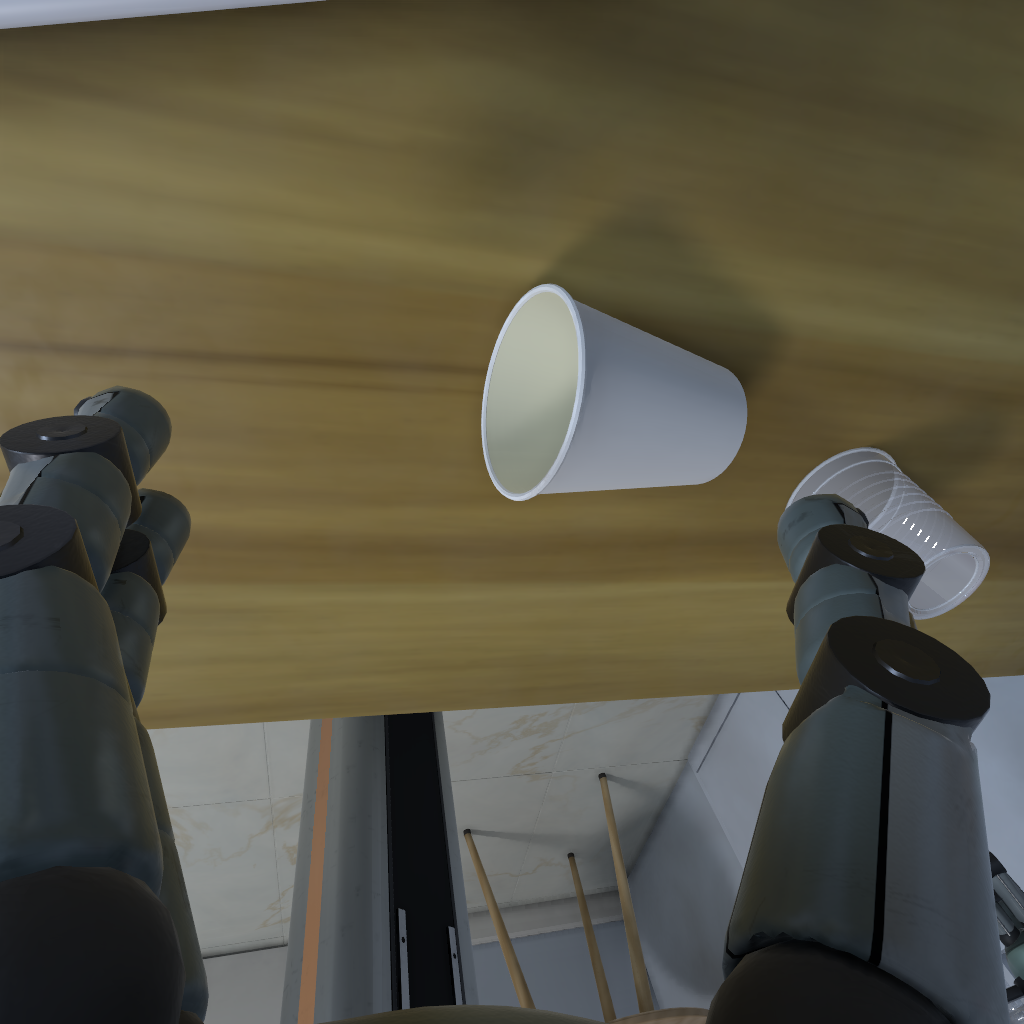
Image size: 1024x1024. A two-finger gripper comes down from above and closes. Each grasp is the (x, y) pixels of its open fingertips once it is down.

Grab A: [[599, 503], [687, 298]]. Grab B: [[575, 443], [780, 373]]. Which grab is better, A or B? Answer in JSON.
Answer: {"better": "A", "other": "finger_hits_object"}

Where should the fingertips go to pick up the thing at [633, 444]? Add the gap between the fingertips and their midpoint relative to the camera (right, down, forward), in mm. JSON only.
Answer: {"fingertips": [[592, 491], [662, 307]], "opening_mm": 76, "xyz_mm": [43, -40, 222]}

